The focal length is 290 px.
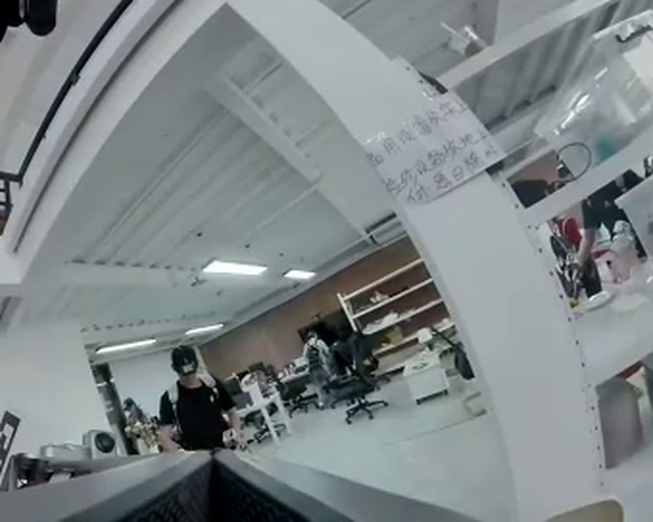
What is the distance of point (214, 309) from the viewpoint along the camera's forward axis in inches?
185.01

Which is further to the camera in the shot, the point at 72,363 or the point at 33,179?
the point at 72,363

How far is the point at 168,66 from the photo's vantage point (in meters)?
1.127

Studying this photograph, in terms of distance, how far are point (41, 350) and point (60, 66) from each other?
3199mm

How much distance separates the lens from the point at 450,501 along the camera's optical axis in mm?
1819

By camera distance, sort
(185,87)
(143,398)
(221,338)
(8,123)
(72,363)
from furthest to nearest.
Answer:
(221,338) → (143,398) → (72,363) → (8,123) → (185,87)

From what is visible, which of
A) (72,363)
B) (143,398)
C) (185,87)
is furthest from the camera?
(143,398)

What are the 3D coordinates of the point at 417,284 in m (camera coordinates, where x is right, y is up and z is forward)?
(1.680, -0.407, 5.598)

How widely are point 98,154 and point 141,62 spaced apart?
0.541 meters

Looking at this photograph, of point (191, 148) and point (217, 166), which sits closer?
point (191, 148)

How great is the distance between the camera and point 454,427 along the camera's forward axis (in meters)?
2.919

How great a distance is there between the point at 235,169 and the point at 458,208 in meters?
2.161

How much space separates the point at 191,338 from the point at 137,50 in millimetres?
4304

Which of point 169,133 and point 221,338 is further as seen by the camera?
point 221,338

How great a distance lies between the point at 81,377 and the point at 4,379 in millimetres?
1036

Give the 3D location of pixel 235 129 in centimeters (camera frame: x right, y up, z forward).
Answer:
(-62.1, 100.8, 208.3)

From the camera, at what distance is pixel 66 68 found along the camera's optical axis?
1586mm

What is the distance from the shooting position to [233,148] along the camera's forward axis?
7.361 feet

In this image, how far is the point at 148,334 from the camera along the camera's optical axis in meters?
3.836

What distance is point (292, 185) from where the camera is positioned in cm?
319.8

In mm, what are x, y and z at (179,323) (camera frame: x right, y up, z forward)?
(-2395, -1005, 4319)

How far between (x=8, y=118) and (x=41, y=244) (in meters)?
1.359

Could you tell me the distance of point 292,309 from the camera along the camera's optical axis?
5.336 m
